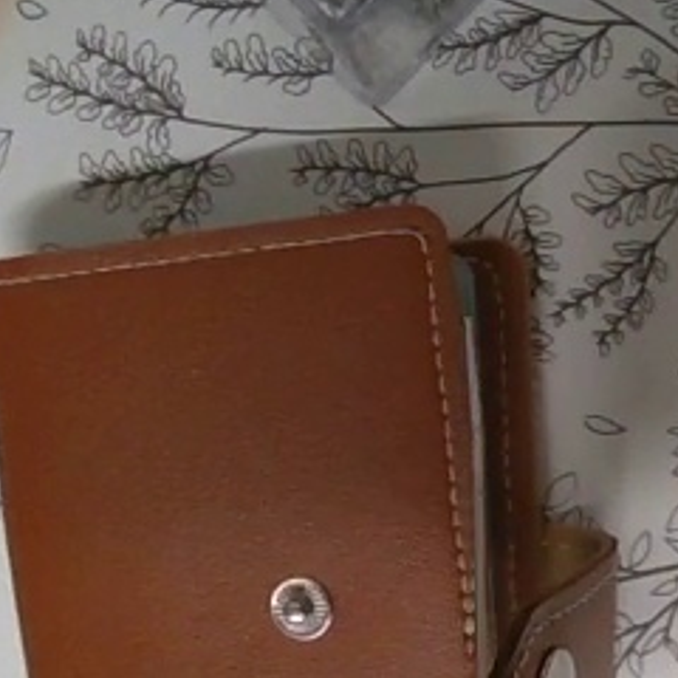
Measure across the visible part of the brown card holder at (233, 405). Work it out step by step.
Real span ≈ 7.9 cm
Opposite edges: (18, 611), (553, 525)
Span in the image = √((553 - 18)² + (611 - 525)²) = 542 px
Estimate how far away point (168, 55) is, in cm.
16.2
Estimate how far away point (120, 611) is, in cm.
15.5
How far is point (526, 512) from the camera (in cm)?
15.9
